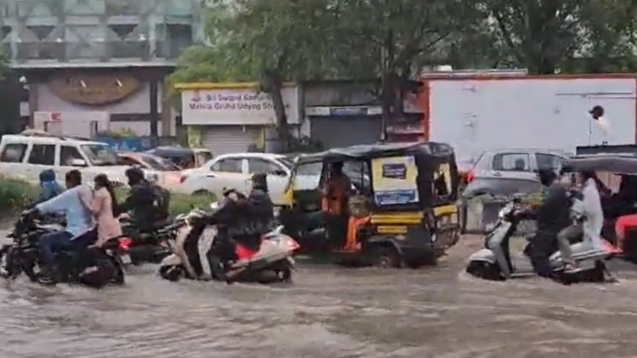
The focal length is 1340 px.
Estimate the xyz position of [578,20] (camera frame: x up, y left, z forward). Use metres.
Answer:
(4.28, -6.99, 36.06)

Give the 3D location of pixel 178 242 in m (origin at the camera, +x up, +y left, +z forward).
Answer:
(-0.76, 1.67, 15.95)

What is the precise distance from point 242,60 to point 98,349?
29014mm

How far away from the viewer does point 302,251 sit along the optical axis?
17.9 meters

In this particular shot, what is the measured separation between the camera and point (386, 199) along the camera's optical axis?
1702cm

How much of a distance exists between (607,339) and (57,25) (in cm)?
4889

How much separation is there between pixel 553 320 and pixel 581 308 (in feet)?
3.20

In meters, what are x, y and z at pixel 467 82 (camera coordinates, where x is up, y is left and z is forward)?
(1.91, -2.96, 26.56)

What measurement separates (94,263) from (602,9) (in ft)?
73.9

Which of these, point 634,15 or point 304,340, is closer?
point 304,340

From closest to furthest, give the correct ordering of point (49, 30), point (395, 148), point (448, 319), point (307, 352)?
point (307, 352), point (448, 319), point (395, 148), point (49, 30)

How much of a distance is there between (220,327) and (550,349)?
3.04 metres

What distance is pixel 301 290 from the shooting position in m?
14.9

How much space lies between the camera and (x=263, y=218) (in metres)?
15.5

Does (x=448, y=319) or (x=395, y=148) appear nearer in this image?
(x=448, y=319)

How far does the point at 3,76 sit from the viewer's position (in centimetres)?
5484

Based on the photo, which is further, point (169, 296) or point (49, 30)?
point (49, 30)

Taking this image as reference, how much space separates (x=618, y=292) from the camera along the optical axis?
14719 millimetres

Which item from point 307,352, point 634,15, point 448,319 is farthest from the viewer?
point 634,15

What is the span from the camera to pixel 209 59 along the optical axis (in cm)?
4959

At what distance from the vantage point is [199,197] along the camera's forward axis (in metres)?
25.4

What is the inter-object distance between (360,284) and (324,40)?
21.0 metres

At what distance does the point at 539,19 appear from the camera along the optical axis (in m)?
36.5
